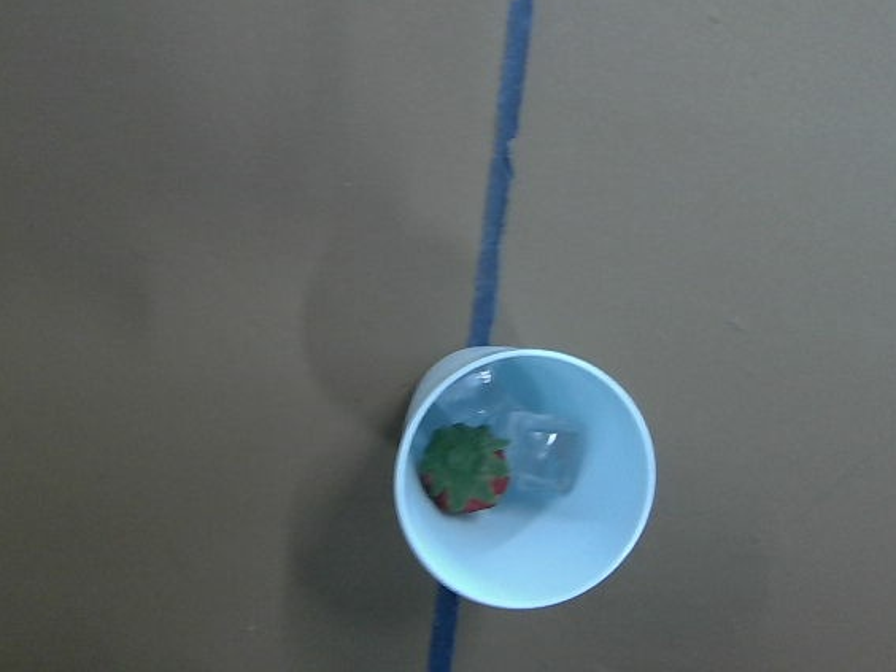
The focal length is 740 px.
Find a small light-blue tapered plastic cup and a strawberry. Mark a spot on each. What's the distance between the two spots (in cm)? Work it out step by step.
Small light-blue tapered plastic cup: at (536, 552), depth ≈ 24.7 cm
Strawberry: at (464, 469), depth ≈ 27.6 cm
Offset in the image plane ≈ 3.1 cm
Depth offset = 27.6 − 24.7 = 2.9 cm
Distance = √(offset in the image plane² + depth offset²) = √(3.1² + 2.9²) = 4.2 cm
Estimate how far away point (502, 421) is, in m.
0.291
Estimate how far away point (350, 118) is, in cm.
28.3
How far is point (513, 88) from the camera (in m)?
0.290
